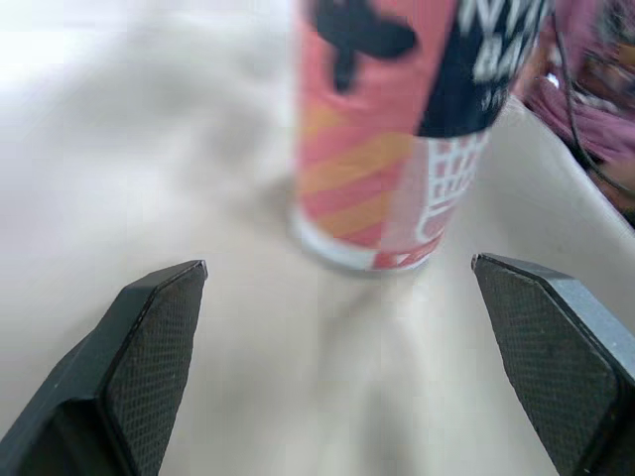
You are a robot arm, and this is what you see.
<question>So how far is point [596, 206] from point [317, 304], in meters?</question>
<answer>0.141 meters</answer>
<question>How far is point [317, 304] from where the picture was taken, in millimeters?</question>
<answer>119 millimeters</answer>
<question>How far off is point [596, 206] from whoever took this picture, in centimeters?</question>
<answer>17.5 centimeters</answer>
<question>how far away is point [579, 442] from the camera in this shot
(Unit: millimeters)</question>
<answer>63 millimeters</answer>
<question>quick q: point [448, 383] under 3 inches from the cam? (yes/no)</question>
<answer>no</answer>
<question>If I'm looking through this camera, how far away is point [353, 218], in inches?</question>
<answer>4.4 inches</answer>
